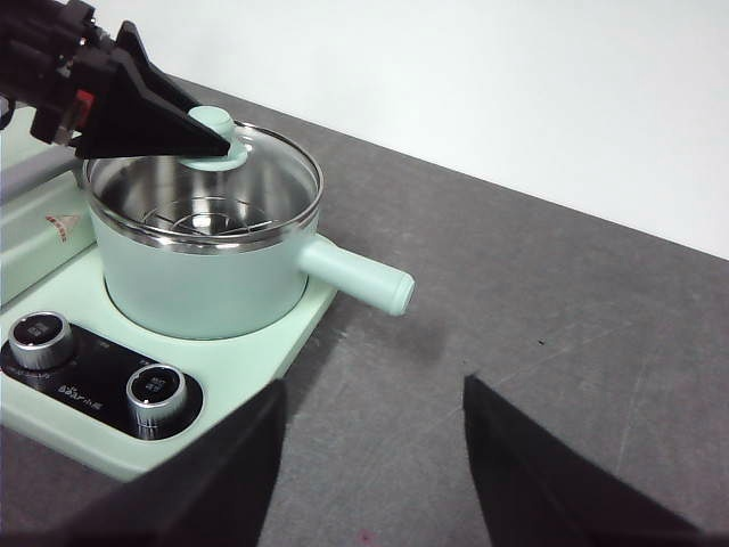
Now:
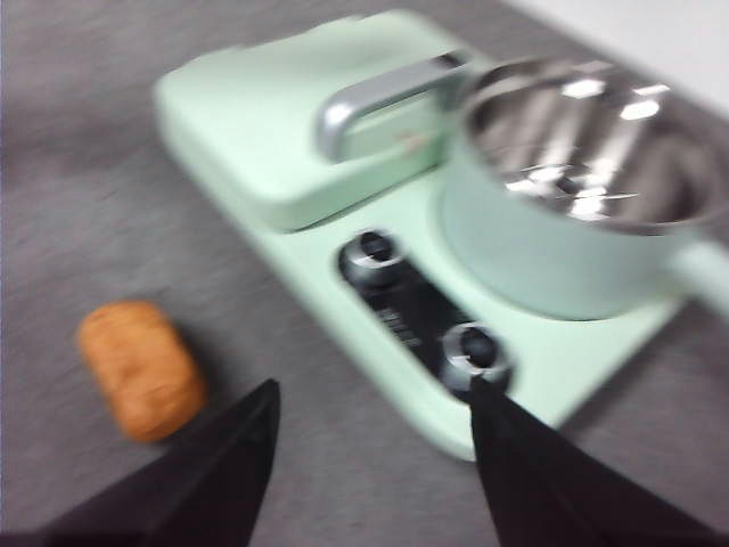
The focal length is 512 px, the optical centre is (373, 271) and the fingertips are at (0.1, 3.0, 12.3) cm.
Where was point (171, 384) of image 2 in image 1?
out of view
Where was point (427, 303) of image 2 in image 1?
[107, 364]
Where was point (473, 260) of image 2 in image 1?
[139, 313]
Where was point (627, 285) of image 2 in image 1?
[273, 290]
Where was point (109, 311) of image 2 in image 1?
out of view
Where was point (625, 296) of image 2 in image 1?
[279, 300]
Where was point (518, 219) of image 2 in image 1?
[169, 265]
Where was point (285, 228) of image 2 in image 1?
out of view
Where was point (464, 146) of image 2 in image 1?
[98, 216]
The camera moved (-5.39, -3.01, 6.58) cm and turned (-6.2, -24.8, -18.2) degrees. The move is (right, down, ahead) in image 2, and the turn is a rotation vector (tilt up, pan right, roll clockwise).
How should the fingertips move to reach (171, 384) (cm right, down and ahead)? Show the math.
In image 1: out of view, so can't triangulate
Estimated depth ≈ 27.7 cm
Right of the camera = (x - centre x) × depth / focal length = (171 - 373) × 27.7 / 512 = -10.9 cm
Down from the camera = (y - centre y) × depth / focal length = (384 - 271) × 27.7 / 512 = 6.1 cm
From the fingertips = (right, down, depth) - fingertips = (-10.9, 6.1, 27.7) - (0.1, 3.0, 12.3) = (-11.0, 3.1, 15.4) cm
Between the fingers? no
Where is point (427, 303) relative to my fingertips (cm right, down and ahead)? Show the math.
In image 1: (107, 364)
Lens distortion: small
Corrected for the turn = (107, 364) rotated by (6.2, 24.8, 18.2) degrees = (342, 256)
Shift in x = 342 - 427 = -85 px
Pixels from centre = 342 - 373 = -31 px
Depth = (focal length × move right - pixels from centre × move ahead) / shift = (512 × (-5.39) - (-31) × 6.58) / (-85) = (-2759.68 - (-203.98)) / (-85) = -2555.7 / (-85) = 30.1 cm
Right of the camera = (x - centre x) × depth / focal length = (427 - 373) × 30.1 / 512 = 3.2 cm
Down from the camera = (y - centre y) × depth / focal length = (303 - 271) × 30.1 / 512 = 1.9 cm
From the fingertips = (right, down, depth) - fingertips = (3.2, 1.9, 30.1) - (0.1, 3.0, 12.3) = (3.1, -1.1, 17.8) cm
Between the fingers? no
